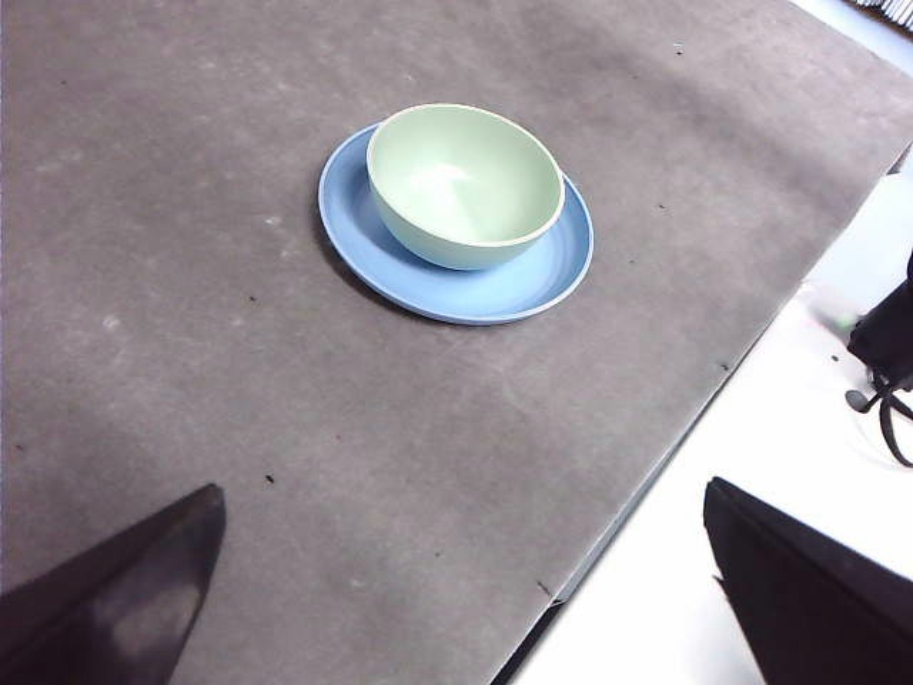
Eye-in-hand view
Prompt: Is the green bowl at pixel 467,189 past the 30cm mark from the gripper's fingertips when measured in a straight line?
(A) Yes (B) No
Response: (A) Yes

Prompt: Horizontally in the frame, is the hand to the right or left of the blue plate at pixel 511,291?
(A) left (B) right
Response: (A) left

